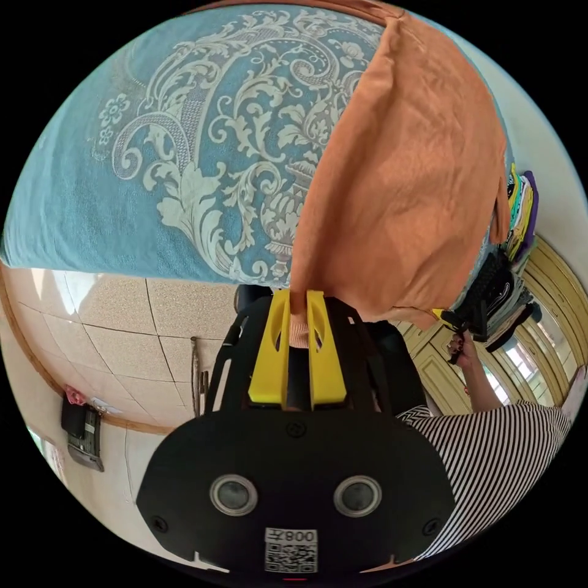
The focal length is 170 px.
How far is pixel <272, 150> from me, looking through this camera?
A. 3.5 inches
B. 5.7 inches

B

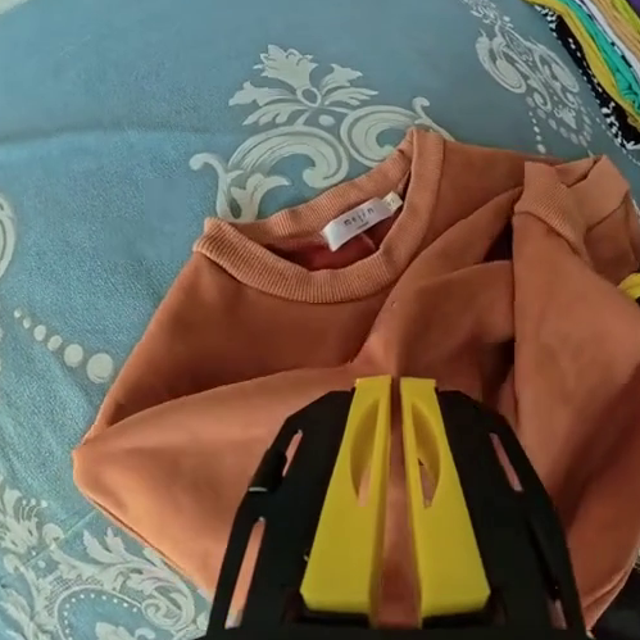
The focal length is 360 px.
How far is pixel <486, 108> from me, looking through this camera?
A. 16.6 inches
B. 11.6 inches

A

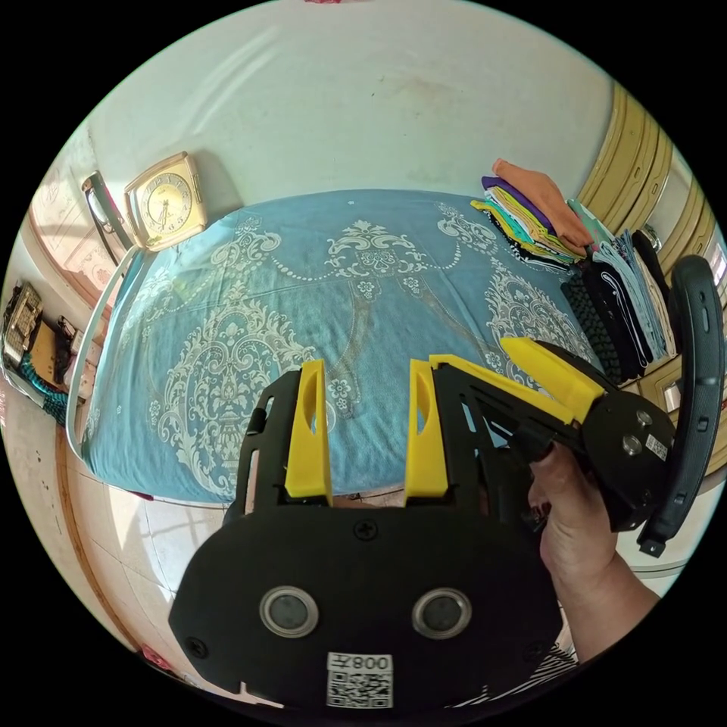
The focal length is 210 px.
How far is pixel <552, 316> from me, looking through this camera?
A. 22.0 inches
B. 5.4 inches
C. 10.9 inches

A

